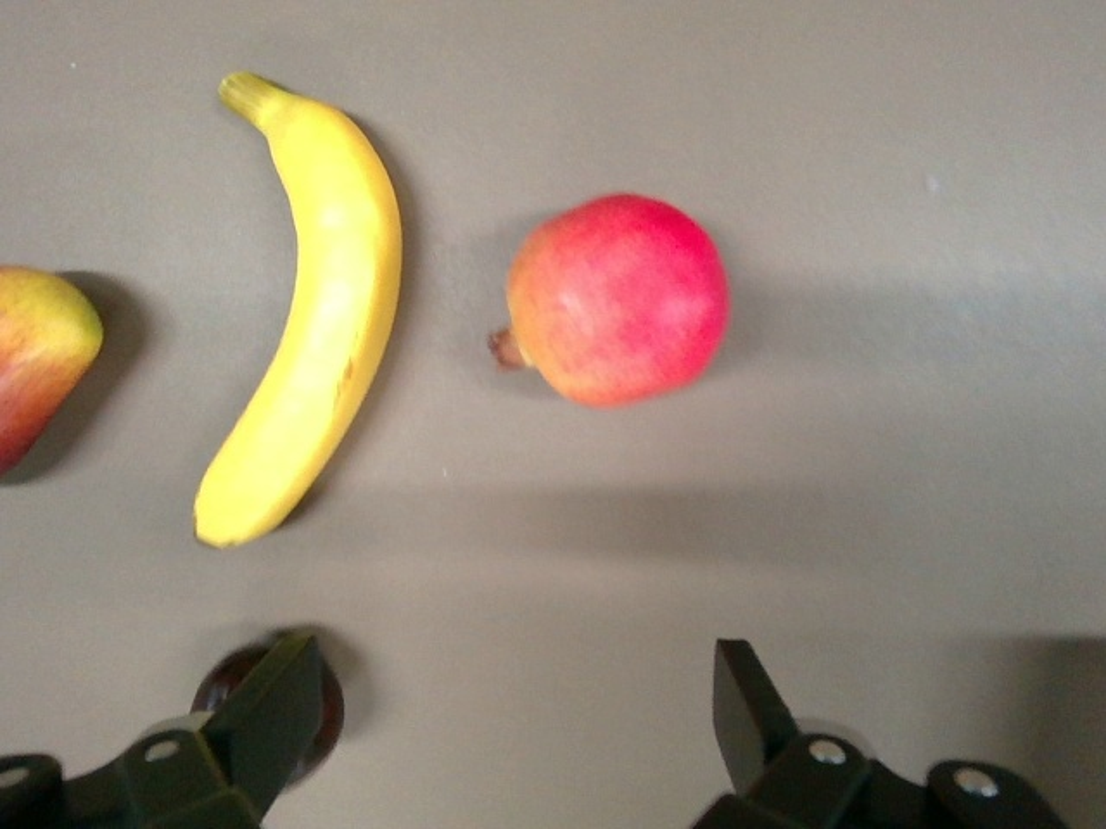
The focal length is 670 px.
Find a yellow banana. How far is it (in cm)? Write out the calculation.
Pixel: (311, 311)
Opposite edges: (290, 511), (315, 101)
Size in pixels = √((315 − 290)² + (511 − 101)²) = 411 px
Actual size ≈ 16.1 cm
Depth = focal length × actual size ÷ size in pixels = 670 × 16.1 ÷ 411 = 26.2 cm
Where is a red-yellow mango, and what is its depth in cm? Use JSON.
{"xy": [35, 353], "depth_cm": 25.2}
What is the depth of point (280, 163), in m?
0.25
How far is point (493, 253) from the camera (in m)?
0.28
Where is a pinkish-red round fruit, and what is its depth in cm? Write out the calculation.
Pixel: (612, 297)
Opposite edges: (511, 270), (725, 332)
Size in pixels = √((725 − 511)² + (332 − 270)²) = 223 px
Actual size ≈ 7.5 cm
Depth = focal length × actual size ÷ size in pixels = 670 × 7.5 ÷ 223 = 22.5 cm
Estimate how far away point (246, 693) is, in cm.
12.3
